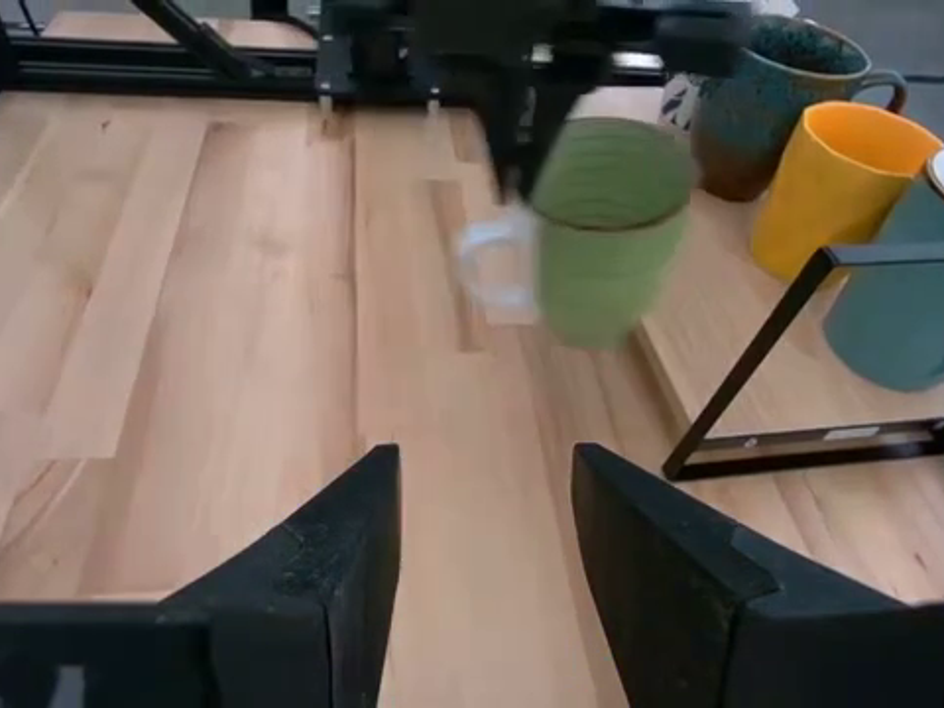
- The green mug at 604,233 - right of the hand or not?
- yes
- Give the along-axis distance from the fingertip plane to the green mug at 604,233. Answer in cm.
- 19.6 centimetres
